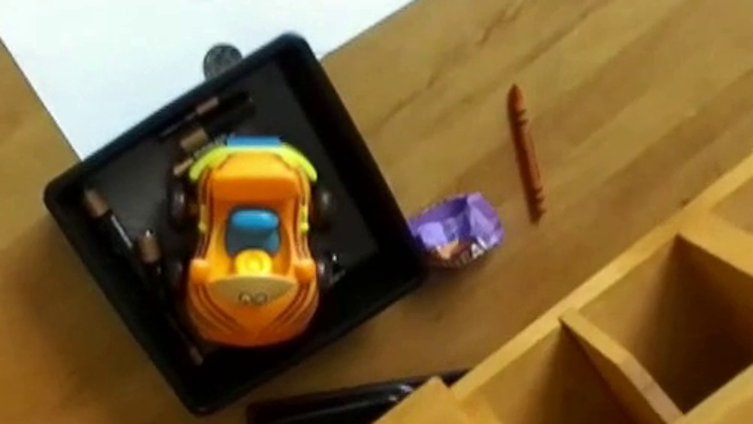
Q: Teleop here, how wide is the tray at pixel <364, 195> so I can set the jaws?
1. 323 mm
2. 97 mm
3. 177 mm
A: 3.
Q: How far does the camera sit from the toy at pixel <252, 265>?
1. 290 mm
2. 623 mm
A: 2.
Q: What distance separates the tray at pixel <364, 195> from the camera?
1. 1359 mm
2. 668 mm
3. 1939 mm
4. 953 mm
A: 2.
